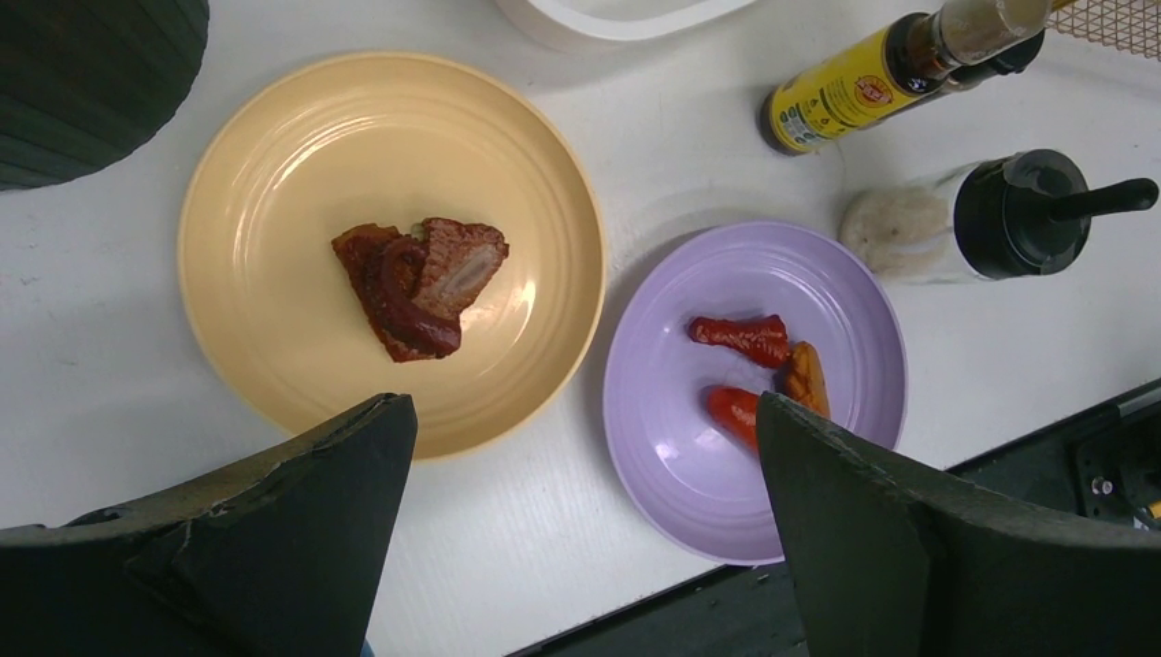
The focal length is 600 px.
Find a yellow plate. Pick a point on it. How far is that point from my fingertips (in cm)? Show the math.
Where the fingertips would meet: pixel (582, 409), depth: about 14.9 cm
Yellow plate: pixel (389, 140), depth: about 30.2 cm
Forward = object depth - fingertip depth = 30.2 - 14.9 = 15.3 cm
Right of the fingertips: about -10.0 cm
Down from the fingertips: about -11.8 cm
Straight-line distance = sqrt(forward^2 + right^2 + down^2) = sqrt(15.3^2 + (-10.0)^2 + (-11.8)^2) = 21.8 cm
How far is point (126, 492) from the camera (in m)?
0.283
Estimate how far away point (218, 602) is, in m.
0.072
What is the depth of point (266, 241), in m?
0.287
